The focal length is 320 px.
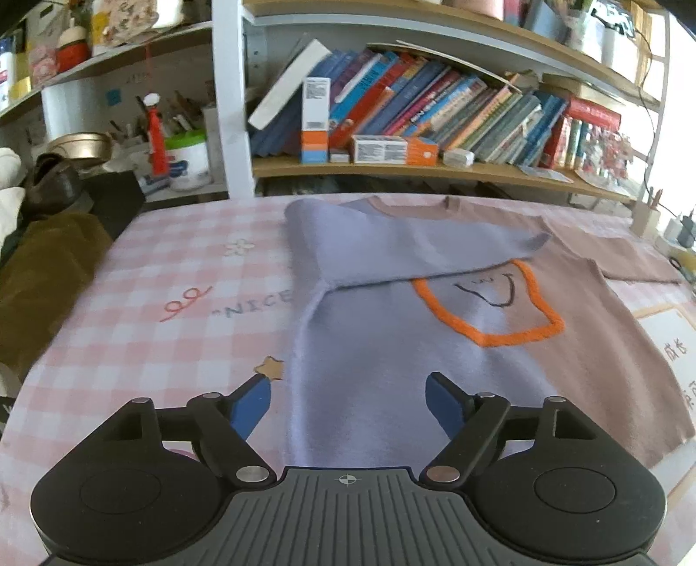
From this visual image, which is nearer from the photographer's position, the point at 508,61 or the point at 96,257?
the point at 96,257

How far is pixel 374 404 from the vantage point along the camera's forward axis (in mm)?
201

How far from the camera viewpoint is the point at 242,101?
0.386 meters

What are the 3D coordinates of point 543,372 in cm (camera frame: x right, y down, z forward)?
(15.4, 5.7, 22.2)

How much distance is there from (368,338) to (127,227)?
42.7 cm

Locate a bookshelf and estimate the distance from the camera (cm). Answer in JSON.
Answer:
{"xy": [435, 113], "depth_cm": 50.8}

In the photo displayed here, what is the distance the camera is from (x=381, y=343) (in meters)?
0.246

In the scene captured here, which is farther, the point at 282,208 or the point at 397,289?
the point at 282,208

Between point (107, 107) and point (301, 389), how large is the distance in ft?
2.801

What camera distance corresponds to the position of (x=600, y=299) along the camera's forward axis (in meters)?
0.300

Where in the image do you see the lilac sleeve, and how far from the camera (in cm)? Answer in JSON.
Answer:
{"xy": [413, 248], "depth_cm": 34.9}

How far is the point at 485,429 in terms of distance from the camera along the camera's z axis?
0.075 meters

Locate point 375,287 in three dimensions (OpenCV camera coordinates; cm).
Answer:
(2.4, -1.2, 30.1)

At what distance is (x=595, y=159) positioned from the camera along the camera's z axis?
0.526 metres

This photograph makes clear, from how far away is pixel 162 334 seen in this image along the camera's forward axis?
0.839 feet

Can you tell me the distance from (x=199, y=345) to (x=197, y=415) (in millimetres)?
186

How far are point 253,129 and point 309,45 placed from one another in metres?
0.163

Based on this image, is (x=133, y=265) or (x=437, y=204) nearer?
(x=133, y=265)

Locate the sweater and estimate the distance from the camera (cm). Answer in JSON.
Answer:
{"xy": [435, 348], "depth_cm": 24.0}

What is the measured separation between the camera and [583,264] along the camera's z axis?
13.97 inches

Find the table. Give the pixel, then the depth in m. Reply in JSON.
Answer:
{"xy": [174, 305], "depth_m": 0.286}
